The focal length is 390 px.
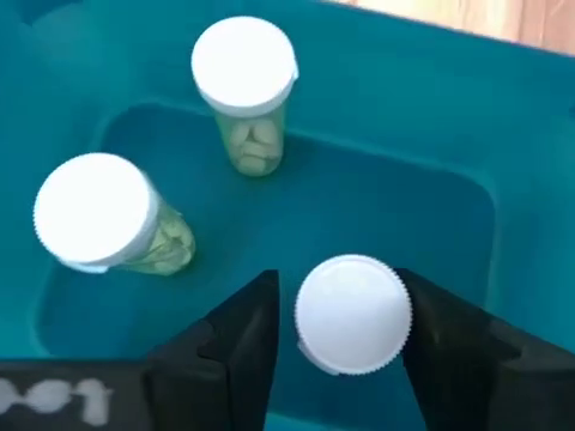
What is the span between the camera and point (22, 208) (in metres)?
0.131

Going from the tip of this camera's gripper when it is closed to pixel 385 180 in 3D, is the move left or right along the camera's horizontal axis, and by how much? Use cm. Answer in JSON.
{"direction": "right", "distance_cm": 2.6}

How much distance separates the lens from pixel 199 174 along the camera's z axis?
0.525 feet

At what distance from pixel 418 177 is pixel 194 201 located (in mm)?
92

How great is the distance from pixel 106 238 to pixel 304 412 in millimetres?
98

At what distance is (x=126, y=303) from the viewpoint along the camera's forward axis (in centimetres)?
15.0

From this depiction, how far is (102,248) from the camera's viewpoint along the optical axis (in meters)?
0.090

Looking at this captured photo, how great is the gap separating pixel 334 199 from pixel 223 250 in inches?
1.93

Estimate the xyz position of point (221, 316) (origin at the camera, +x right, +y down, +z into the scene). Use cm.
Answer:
(-1.3, 2.0, 7.6)

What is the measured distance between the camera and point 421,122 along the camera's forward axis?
13.7 cm

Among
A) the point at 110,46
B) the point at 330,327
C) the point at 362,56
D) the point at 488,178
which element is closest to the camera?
the point at 330,327

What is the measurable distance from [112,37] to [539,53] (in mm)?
129

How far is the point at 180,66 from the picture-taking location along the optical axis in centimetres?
13.9

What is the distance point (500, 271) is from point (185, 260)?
0.122 meters

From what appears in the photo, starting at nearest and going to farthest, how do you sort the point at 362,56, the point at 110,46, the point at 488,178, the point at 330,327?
the point at 330,327
the point at 362,56
the point at 110,46
the point at 488,178

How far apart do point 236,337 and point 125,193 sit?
1.85 inches

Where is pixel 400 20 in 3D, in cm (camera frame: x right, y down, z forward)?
(3.0, -5.1, 10.0)

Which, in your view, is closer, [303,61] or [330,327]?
[330,327]

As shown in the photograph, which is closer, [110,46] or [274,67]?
[274,67]

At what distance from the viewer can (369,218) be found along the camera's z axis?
15.6 cm

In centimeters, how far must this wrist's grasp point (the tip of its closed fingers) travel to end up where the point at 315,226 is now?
4.9

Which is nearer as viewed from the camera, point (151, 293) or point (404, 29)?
point (404, 29)

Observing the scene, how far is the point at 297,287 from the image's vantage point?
0.150m

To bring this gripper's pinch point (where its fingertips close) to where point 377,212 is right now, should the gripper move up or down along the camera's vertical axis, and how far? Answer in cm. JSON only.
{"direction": "up", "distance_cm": 2.1}

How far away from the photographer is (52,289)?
14.9 centimetres

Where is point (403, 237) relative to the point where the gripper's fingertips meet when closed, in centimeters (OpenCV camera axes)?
(3.2, -1.1, 4.6)

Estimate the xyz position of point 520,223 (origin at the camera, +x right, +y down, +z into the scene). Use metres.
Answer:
(0.089, 0.003, 0.143)
